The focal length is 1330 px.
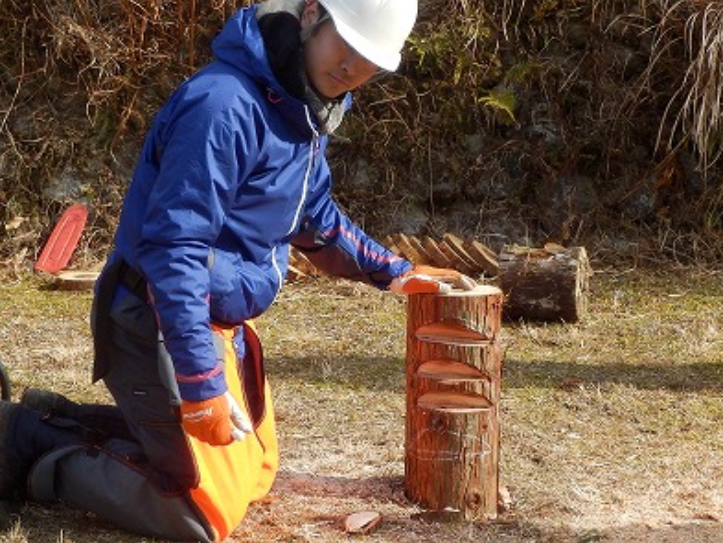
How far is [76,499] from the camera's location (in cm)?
399

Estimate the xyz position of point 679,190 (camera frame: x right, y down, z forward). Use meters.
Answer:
(1.93, -0.49, 8.03)

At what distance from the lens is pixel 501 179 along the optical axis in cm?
807

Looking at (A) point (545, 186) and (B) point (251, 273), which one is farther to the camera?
(A) point (545, 186)

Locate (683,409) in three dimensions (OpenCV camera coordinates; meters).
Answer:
(1.31, 0.56, 5.35)

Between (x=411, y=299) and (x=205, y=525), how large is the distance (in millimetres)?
934

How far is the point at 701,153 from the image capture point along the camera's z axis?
304 inches

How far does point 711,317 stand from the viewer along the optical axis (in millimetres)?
6795

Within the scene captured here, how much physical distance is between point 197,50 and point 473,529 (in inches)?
182

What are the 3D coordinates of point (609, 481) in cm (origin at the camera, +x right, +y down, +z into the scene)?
(86, 72, 455)

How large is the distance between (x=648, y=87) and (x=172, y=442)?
16.3ft

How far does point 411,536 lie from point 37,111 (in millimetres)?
4781

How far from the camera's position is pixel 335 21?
364cm

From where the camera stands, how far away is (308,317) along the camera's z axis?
683cm

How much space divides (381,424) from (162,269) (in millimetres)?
1855

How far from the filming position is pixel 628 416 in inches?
207

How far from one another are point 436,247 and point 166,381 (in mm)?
3669

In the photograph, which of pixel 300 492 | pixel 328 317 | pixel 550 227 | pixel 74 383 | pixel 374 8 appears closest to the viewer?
pixel 374 8

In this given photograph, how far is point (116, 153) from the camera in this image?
26.2ft

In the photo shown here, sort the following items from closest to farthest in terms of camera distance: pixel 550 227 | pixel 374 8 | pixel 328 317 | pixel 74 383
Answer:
pixel 374 8
pixel 74 383
pixel 328 317
pixel 550 227

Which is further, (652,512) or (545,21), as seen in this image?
(545,21)

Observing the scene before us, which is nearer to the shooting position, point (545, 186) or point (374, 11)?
point (374, 11)

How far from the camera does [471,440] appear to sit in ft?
13.4
